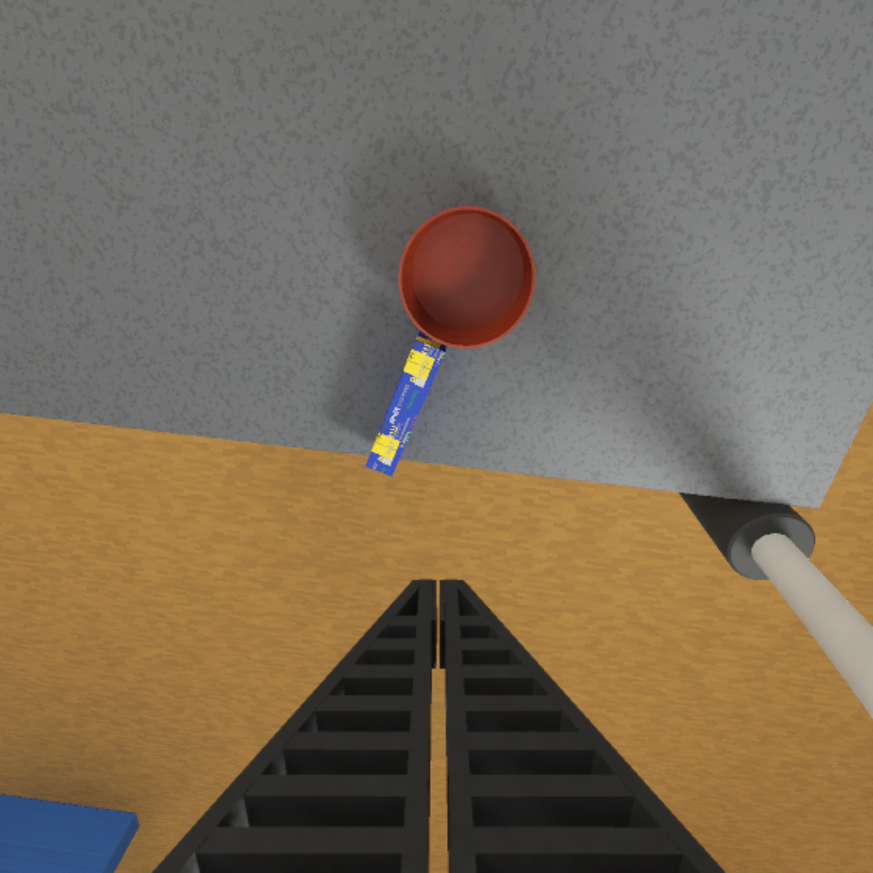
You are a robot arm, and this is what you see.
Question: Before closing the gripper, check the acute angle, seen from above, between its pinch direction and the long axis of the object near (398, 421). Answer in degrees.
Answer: 68 deg

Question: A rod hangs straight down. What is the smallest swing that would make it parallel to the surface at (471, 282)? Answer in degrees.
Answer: 90 deg

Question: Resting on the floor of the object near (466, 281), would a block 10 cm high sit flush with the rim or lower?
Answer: no

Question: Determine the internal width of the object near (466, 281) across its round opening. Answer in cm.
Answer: 11 cm

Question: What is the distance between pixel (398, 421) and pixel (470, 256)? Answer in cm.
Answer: 17 cm

